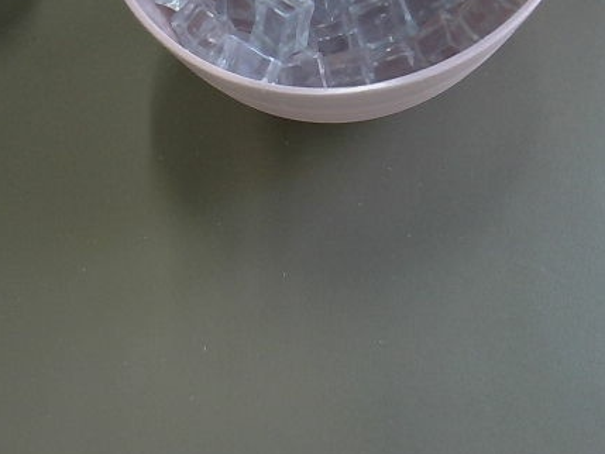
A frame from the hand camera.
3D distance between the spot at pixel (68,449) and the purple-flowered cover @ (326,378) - no purple-flowered cover visible
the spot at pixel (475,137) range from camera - 0.336 metres
